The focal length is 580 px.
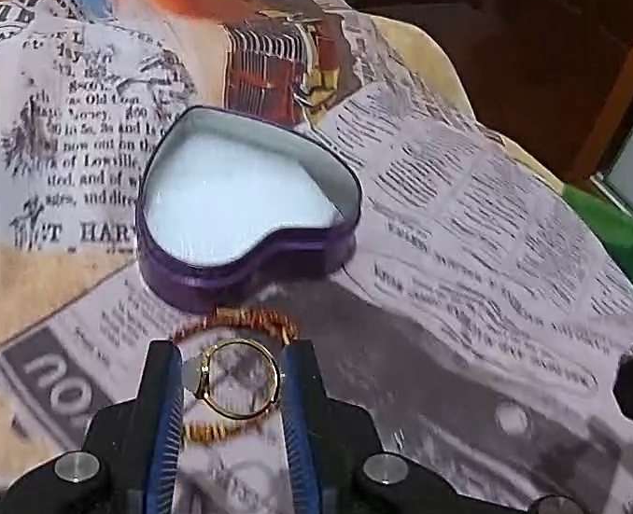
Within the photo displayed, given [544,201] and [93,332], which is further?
[544,201]

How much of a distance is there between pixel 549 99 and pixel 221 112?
67.73 inches

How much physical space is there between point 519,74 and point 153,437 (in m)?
1.977

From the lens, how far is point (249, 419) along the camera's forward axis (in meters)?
0.203

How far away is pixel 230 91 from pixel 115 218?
0.114m

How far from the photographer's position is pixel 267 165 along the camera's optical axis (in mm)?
274

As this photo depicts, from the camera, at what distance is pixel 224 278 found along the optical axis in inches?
8.90

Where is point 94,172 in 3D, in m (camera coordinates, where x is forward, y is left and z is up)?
(0.265, 0.108, 0.041)

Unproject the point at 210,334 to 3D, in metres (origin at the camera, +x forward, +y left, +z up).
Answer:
(0.231, 0.043, -0.032)

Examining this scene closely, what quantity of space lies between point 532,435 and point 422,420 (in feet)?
0.146

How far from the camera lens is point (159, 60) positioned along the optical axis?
31.7 cm

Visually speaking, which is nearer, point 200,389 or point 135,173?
point 200,389

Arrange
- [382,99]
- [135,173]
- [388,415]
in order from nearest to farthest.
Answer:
[388,415], [135,173], [382,99]

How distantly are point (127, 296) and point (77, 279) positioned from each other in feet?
0.079

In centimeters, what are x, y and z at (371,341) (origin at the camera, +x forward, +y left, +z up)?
(23.5, -2.3, -3.5)

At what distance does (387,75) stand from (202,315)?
26.7 centimetres

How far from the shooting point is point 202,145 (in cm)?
27.6

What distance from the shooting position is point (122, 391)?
0.203 m

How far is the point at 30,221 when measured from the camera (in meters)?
0.239

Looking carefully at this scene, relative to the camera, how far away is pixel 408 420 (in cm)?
20.7

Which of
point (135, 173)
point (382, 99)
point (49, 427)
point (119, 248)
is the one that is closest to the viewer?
point (49, 427)

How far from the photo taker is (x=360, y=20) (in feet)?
1.641

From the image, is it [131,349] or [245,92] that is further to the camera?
[245,92]
